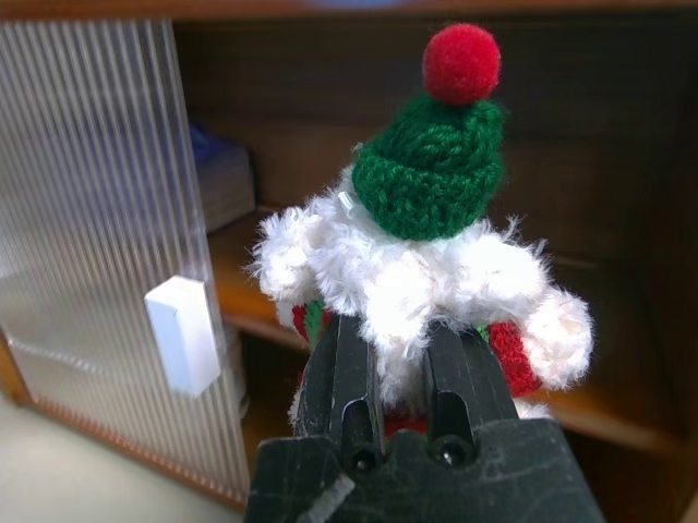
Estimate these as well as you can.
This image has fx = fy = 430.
How much distance lies between the surface at column 493, row 360 and the surface at column 574, row 311, point to point (centimetres)? Number only. 2.9
Is the surface at column 543, row 381 nearer the camera than the surface at column 481, row 374, or is it the reverse? surface at column 481, row 374
What is the distance between the camera and the surface at column 357, row 306 (centimetres)? Number only. 8.9
